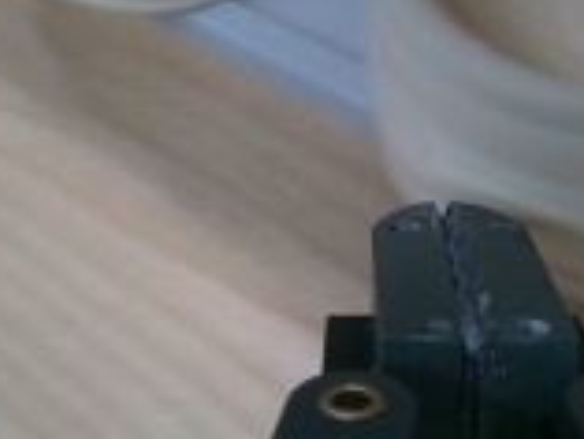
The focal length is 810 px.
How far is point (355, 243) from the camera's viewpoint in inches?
6.54

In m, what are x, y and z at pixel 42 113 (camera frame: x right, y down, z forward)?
(-0.059, -0.025, 0.203)

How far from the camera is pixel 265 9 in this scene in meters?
0.186

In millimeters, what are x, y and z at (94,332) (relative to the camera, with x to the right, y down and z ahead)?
(-40, 24, 172)

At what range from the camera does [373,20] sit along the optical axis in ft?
0.389

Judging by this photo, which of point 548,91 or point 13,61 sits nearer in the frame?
point 548,91

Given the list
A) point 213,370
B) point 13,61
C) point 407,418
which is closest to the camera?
point 407,418

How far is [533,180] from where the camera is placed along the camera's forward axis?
10.3 centimetres

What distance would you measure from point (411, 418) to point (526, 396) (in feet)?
0.044

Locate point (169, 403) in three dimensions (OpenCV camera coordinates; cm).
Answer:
(-2.3, 3.6, 16.1)

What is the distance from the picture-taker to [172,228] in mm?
179

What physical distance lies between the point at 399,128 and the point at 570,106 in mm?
21

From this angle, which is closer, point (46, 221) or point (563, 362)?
point (563, 362)

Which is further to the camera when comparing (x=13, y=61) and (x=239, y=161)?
(x=13, y=61)

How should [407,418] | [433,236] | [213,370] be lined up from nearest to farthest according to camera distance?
[407,418], [433,236], [213,370]

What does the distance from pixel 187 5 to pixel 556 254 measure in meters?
0.119

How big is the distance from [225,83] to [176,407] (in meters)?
0.076

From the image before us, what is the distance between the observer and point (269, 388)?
15.7 cm

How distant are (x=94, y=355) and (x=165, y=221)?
0.104ft

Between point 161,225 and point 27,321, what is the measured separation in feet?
0.113

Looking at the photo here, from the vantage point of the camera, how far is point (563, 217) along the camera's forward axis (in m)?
0.105

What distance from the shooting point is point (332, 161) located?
0.176m

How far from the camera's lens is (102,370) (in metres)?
0.168
